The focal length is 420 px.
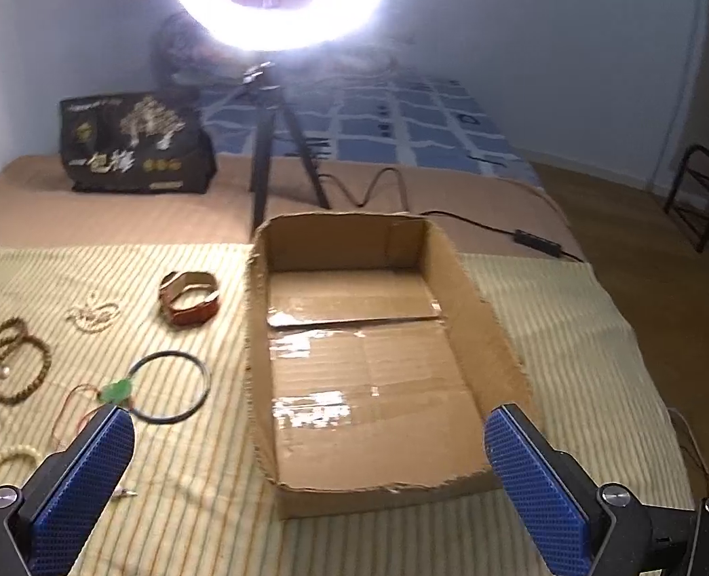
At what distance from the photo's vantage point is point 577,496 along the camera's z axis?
0.223 ft

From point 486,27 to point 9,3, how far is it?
152.5cm

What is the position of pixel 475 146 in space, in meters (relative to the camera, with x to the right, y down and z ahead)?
(0.256, -0.291, 0.812)

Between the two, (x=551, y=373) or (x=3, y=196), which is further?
(x=3, y=196)

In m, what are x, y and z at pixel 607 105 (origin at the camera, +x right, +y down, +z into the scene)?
(1.131, -0.783, 1.460)

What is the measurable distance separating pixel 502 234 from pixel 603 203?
125.7 cm

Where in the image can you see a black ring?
[173, 385]

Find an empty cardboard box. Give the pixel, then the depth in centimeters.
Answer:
[366,372], 31.6 centimeters

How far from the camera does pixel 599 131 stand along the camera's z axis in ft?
5.05

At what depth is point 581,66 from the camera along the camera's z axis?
4.502 feet

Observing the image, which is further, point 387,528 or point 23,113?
point 23,113

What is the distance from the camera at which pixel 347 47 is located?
1020 millimetres

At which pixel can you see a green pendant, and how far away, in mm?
[115, 393], 270 mm

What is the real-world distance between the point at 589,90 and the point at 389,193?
1.48 metres

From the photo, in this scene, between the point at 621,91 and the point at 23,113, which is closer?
the point at 23,113

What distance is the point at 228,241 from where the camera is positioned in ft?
1.46

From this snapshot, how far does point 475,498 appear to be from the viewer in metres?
0.24

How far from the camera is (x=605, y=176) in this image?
5.455 ft

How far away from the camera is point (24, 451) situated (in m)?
0.22

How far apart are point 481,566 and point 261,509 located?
14.2cm
